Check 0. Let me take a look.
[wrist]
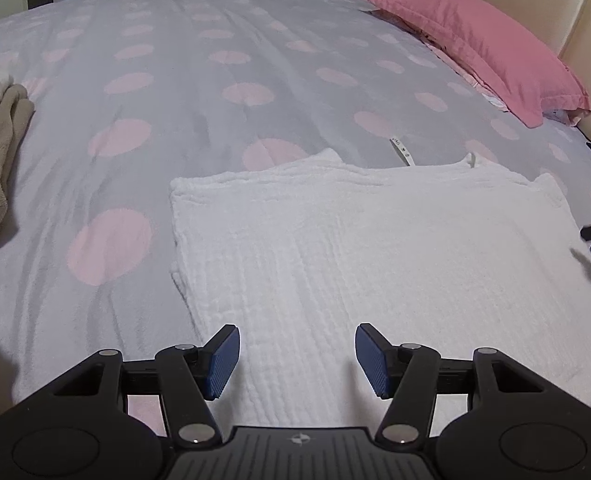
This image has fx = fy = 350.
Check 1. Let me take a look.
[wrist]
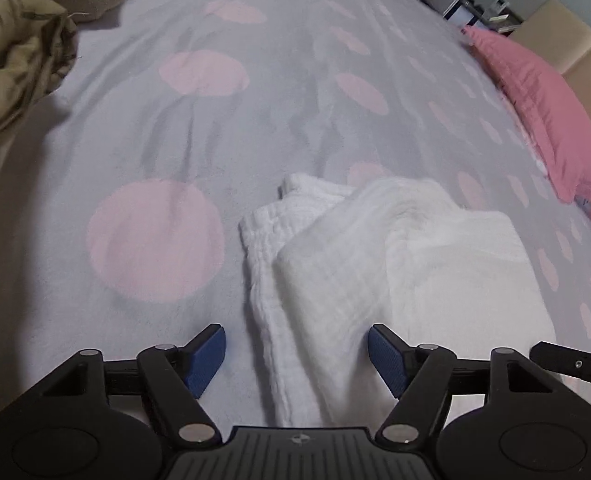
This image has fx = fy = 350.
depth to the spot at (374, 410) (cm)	14
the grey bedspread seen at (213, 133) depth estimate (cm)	21
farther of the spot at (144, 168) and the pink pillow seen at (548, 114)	pink pillow seen at (548, 114)
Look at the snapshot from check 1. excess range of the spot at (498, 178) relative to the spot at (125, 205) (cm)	27
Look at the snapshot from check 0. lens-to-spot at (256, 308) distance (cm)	22
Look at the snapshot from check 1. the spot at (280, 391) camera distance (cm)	14
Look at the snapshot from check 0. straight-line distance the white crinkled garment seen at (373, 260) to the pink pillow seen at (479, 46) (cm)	75
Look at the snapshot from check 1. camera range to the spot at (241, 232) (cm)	18
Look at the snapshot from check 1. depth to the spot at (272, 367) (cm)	14
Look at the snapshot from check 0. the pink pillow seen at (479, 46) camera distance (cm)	66
